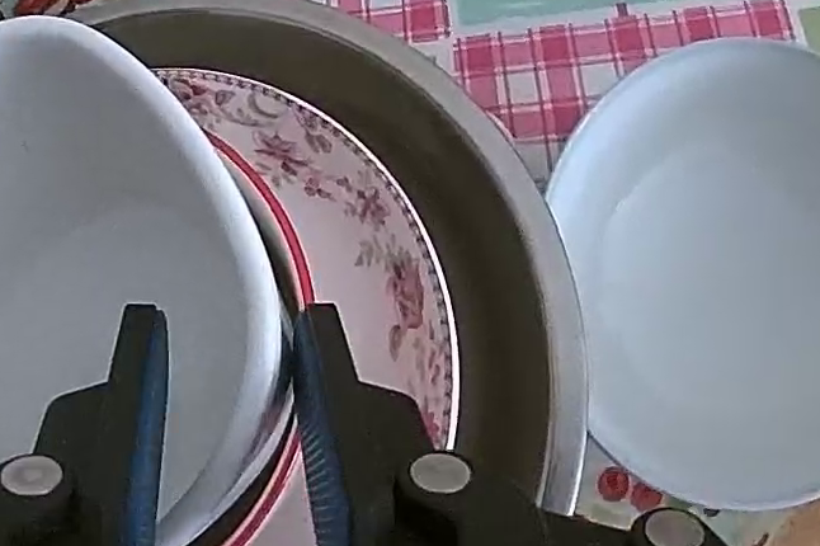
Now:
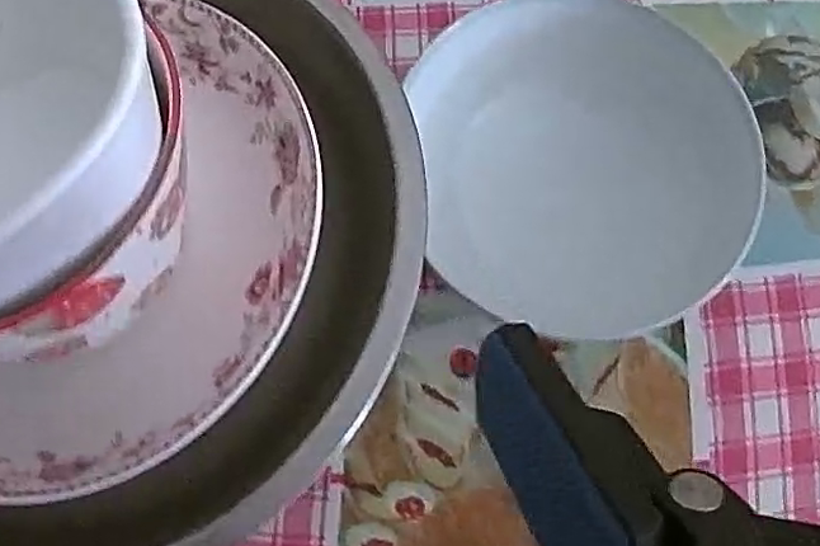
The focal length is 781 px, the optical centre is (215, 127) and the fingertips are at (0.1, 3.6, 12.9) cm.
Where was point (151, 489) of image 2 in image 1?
out of view
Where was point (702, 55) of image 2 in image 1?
out of view
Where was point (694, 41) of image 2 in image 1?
out of view
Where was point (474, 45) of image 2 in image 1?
[619, 119]
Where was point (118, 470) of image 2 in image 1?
out of view
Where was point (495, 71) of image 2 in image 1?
[646, 147]
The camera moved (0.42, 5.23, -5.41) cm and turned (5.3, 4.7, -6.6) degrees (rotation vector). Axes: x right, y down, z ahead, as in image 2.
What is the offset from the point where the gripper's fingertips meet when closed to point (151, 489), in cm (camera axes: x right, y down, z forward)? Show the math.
In image 1: out of view, so can't triangulate
Depth by eye ≈ 17.8 cm
Right of the camera ≈ -1.6 cm
Down from the camera ≈ 8.9 cm
Offset = (right, down, depth) − fingertips = (-1.6, 8.9, 17.8) − (0.1, 3.6, 12.9) = (-1.7, 5.3, 4.9) cm
Would closing now pinch that exact spot? no
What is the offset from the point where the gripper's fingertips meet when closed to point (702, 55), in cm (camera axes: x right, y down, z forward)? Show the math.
In image 1: out of view, so can't triangulate
Depth by eye ≈ 20.9 cm
Right of the camera ≈ 15.2 cm
Down from the camera ≈ -2.3 cm
Offset = (right, down, depth) − fingertips = (15.2, -2.3, 20.9) − (0.1, 3.6, 12.9) = (15.1, -5.9, 8.0) cm
Would closing now pinch that exact spot? no
